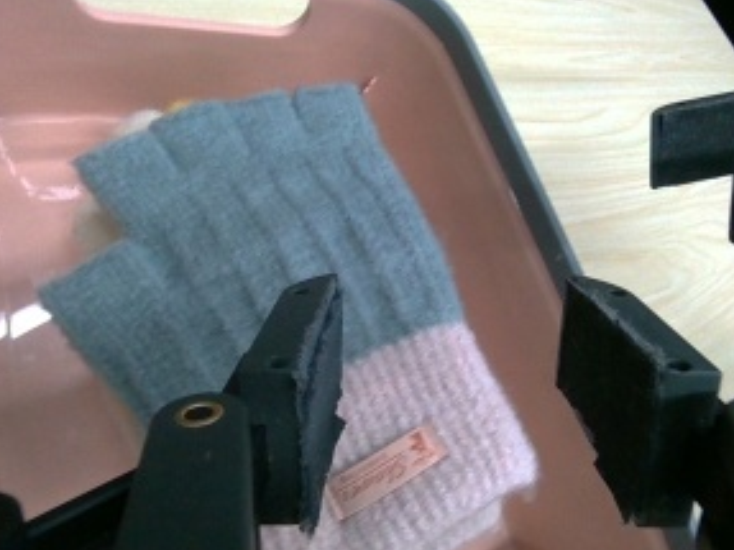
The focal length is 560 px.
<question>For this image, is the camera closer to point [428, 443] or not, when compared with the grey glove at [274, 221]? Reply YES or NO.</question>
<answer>YES</answer>
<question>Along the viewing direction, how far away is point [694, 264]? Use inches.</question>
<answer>15.3 in</answer>
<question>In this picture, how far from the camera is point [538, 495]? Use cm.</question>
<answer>21.9 cm</answer>
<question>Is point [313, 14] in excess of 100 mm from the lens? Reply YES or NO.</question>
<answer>YES</answer>
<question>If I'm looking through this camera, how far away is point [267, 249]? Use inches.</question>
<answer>6.2 in</answer>
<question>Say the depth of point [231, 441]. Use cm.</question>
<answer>6.6 cm</answer>
